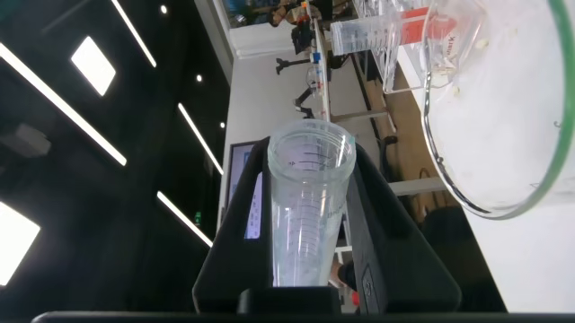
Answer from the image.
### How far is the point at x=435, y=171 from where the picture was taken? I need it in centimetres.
213.2 cm

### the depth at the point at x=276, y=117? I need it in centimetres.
435.8 cm

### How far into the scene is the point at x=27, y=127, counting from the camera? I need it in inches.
110.5 in

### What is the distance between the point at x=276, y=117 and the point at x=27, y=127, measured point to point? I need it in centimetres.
287.7 cm

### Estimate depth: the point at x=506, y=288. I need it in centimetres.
25.7 cm

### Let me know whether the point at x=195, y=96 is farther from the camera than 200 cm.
yep

